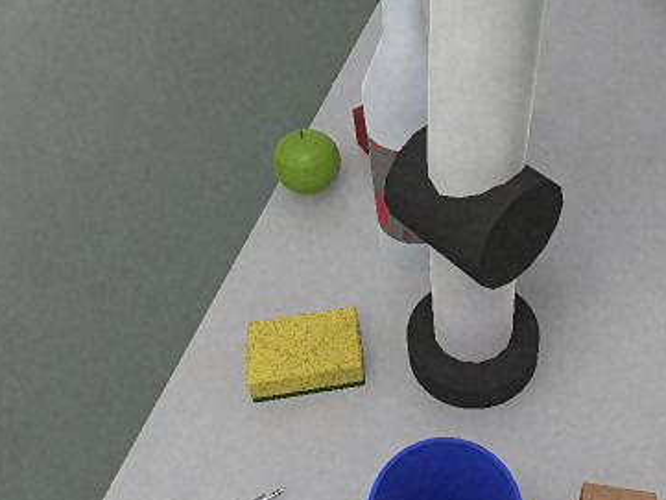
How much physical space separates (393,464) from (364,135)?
1.348 ft

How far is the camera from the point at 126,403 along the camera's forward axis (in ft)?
4.132

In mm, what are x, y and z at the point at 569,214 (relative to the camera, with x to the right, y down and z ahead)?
(233, -34, 723)

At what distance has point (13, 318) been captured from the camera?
3.226 feet

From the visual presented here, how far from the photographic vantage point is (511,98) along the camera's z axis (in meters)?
0.407

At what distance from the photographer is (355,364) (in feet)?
2.007

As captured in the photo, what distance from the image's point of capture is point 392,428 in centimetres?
60.5

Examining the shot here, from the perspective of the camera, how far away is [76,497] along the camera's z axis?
3.881 ft

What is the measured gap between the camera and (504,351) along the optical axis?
593 mm

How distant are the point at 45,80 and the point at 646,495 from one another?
0.800 m

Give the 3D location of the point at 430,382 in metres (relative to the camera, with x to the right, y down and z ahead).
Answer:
(0.078, 0.104, 0.599)

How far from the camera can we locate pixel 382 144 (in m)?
0.597
